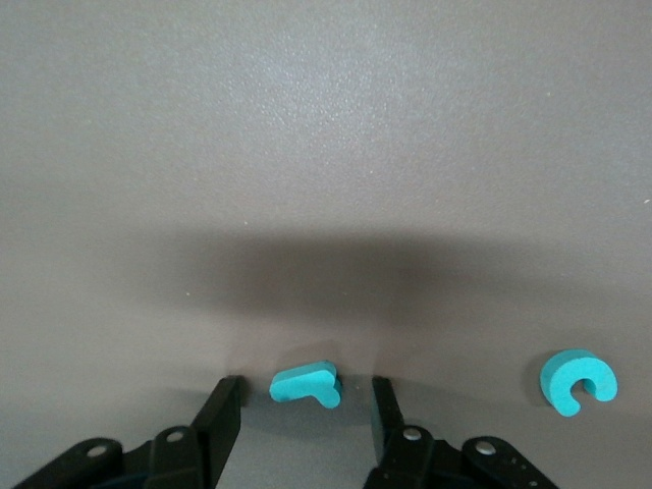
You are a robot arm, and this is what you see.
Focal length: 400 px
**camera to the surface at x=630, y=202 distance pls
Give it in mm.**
~139 mm

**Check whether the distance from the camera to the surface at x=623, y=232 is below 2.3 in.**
no

